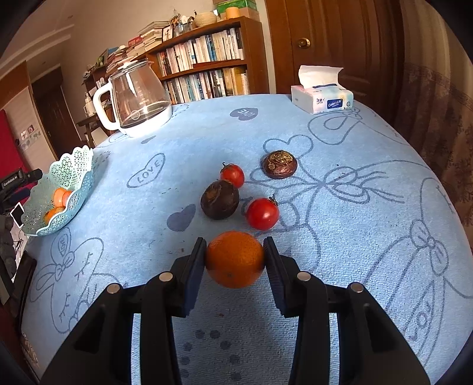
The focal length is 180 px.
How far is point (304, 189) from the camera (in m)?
0.190
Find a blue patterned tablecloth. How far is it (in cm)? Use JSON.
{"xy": [355, 207], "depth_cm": 16.1}
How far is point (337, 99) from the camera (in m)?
0.313
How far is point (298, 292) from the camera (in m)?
0.070
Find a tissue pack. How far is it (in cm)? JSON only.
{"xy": [322, 96], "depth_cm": 30.5}
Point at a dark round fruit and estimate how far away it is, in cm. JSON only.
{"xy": [219, 200], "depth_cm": 16.8}
